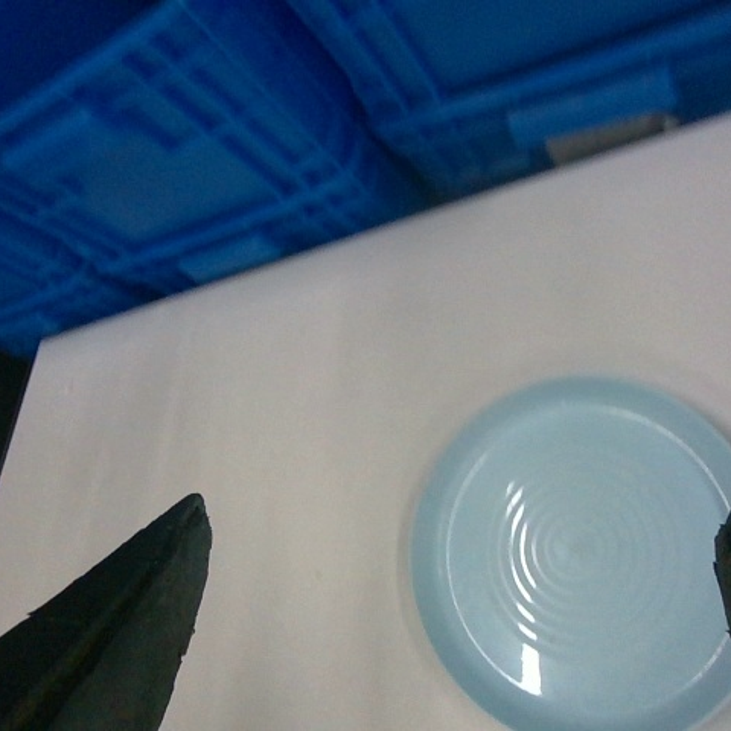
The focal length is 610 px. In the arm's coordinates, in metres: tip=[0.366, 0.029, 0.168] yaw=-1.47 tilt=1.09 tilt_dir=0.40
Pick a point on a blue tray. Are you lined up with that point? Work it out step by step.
Blue tray: at (590, 553)
Where the gripper would land if it went straight down: (680, 638)
Error right in the image ≈ -0.037 m
Error up in the image ≈ 0.042 m
Image right, in the arm's axes = (cos(yaw), sin(yaw)) = (cos(-1.47), sin(-1.47)) = (0.101, -0.995)
Image up, in the arm's axes = (-sin(yaw), cos(yaw)) = (0.995, 0.101)
Move = error right * image right + error up * image up = -0.037 * (0.101, -0.995) + 0.042 * (0.995, 0.101) = (0.038, 0.041) m
Goal = tip + move = (0.366, 0.029) + (0.038, 0.041) = (0.404, 0.070) m
Length of the move = sqrt(0.038^2 + 0.041^2) = 0.056 m
Lined up (within 0.02 m)? 0.056 >= 0.02, so no
